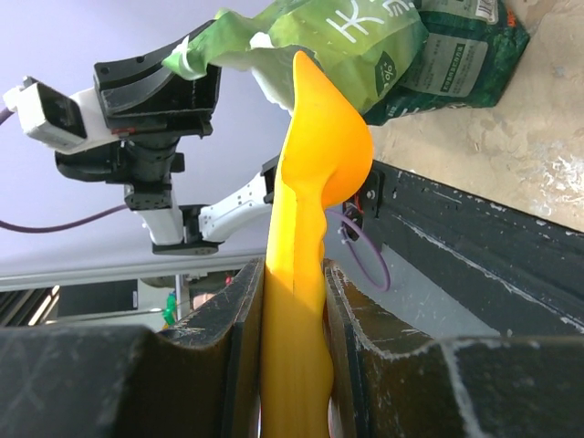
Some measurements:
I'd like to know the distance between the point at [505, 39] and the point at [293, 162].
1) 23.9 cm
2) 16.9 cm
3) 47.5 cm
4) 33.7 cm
1)

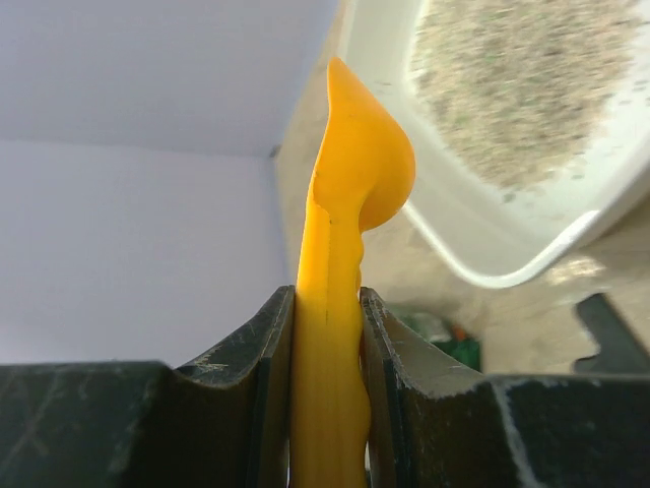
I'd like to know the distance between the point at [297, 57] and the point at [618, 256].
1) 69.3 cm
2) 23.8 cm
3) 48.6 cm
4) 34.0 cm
1)

